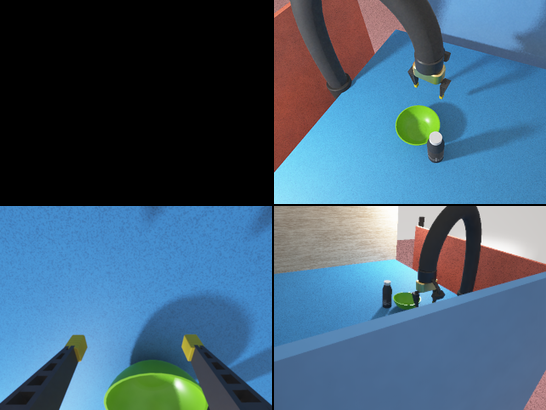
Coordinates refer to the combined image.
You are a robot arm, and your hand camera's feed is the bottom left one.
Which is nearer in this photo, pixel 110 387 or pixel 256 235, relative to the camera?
pixel 256 235

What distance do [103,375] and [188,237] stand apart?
0.732 ft

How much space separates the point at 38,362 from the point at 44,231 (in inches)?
7.57

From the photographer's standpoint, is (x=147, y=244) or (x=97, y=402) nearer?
(x=147, y=244)

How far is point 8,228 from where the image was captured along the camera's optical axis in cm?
11.6

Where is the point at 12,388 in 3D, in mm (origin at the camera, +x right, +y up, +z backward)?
(-234, -152, -232)

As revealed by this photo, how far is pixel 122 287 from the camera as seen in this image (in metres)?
0.136

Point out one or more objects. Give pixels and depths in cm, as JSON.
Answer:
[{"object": "bowl", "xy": [154, 389], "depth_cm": 20.5}]

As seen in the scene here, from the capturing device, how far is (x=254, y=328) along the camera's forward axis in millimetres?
151

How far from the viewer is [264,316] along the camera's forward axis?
0.143m

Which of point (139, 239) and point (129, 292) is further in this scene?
point (129, 292)

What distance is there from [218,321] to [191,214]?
117 mm

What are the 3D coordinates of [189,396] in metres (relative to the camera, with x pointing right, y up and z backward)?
(0.077, -0.127, -0.177)

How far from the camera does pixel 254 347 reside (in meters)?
0.163

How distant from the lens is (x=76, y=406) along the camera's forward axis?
25.0 centimetres

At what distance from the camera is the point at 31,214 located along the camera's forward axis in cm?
11.0

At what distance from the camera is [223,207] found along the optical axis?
0.102 meters

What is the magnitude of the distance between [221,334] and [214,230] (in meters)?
0.120
